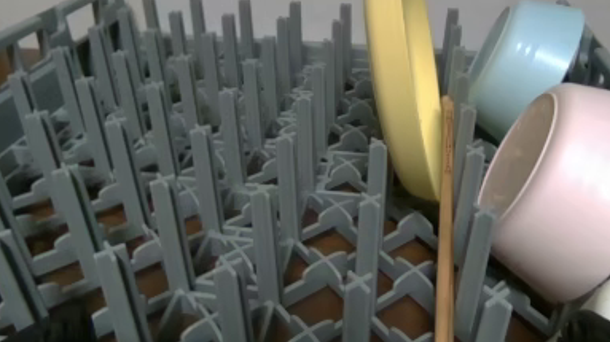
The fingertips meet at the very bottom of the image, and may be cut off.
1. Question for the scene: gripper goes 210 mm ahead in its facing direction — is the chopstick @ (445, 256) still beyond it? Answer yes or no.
No.
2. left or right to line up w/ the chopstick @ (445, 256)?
Right.
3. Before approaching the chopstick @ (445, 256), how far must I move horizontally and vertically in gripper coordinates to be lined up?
Right by 62 mm and down by 101 mm.
